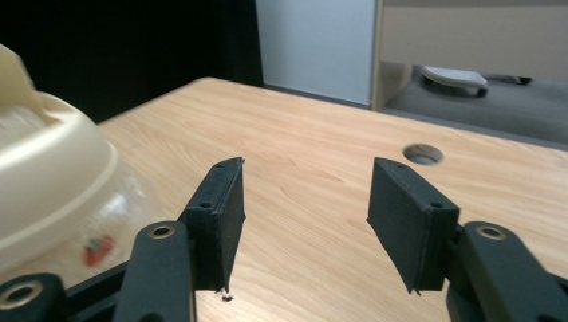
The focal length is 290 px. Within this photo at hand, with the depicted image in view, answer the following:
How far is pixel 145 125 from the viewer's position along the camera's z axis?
549 mm

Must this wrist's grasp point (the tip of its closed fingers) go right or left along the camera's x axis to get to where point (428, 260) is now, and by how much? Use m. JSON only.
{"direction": "right", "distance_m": 0.028}

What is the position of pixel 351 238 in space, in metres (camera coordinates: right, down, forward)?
(0.067, 0.076, 0.286)

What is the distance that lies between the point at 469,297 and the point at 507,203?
0.302 metres

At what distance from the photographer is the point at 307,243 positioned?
0.943 feet

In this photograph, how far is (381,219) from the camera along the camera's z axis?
9.5cm

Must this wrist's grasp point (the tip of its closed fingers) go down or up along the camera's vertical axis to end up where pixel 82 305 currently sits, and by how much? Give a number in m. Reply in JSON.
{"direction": "down", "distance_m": 0.024}

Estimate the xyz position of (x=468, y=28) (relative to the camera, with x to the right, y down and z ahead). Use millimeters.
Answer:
(766, -546, 1197)

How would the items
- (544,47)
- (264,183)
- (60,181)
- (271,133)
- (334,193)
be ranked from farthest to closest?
(544,47) > (271,133) > (264,183) > (334,193) > (60,181)

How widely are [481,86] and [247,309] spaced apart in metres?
1.926

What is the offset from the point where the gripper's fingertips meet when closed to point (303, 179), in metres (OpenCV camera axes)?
(0.016, 0.017, 0.255)

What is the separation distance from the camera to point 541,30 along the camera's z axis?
106.3 cm

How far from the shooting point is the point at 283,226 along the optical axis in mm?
309

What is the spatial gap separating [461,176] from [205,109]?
1.478 ft

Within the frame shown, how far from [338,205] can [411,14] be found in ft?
4.308

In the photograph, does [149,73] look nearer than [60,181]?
No

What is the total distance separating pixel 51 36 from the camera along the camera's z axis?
104.2 cm

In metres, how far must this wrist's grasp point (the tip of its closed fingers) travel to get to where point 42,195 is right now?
0.150

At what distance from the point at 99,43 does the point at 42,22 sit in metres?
0.183

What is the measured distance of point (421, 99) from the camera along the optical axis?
1.766m

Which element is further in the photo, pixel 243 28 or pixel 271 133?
pixel 243 28

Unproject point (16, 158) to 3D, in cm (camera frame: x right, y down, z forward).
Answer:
(-14.1, -0.1, 15.3)

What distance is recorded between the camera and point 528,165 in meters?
0.341

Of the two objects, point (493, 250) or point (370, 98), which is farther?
point (370, 98)

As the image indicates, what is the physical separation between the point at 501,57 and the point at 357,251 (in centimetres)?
132.0

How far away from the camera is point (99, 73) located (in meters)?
1.191

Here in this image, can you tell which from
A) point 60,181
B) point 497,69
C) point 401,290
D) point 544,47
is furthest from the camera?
point 497,69
